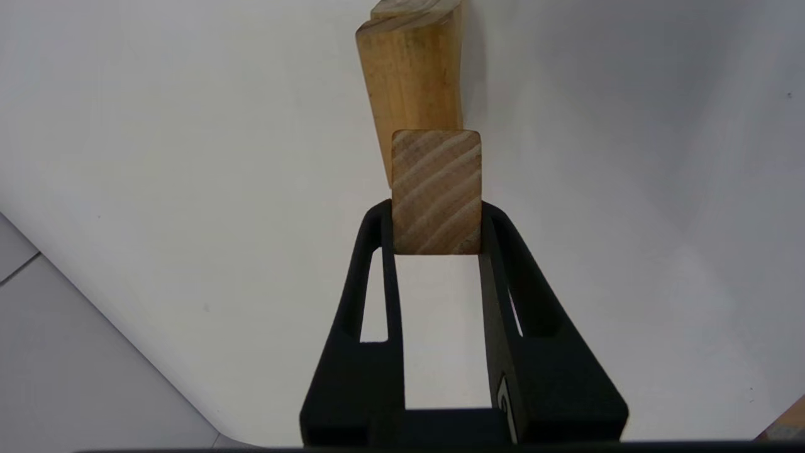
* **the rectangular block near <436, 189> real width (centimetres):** 2.4
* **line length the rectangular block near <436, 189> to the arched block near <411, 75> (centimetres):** 4.0
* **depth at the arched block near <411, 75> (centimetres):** 12.5
